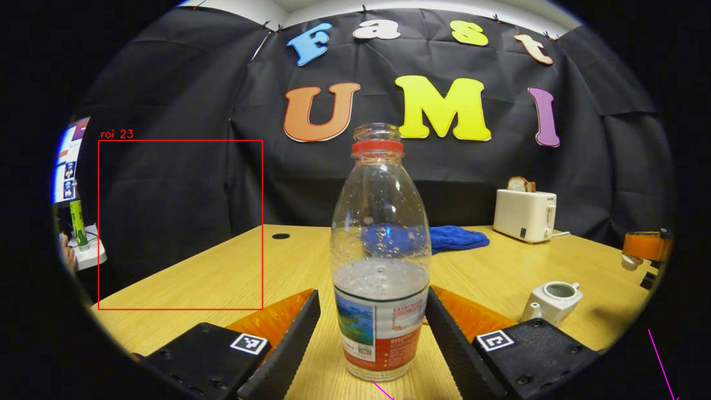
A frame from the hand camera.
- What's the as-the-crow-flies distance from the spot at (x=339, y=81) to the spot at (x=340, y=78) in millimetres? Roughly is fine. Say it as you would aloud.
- Sixteen millimetres.
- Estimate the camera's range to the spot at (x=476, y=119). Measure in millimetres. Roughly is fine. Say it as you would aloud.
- Five hundred ninety-four millimetres.
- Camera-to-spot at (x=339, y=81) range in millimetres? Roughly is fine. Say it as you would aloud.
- Six hundred eighty-five millimetres.
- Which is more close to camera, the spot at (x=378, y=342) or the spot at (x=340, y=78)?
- The spot at (x=378, y=342).
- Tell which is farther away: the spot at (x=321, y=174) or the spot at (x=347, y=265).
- The spot at (x=321, y=174).
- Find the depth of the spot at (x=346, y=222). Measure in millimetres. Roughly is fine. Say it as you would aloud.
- One hundred four millimetres.
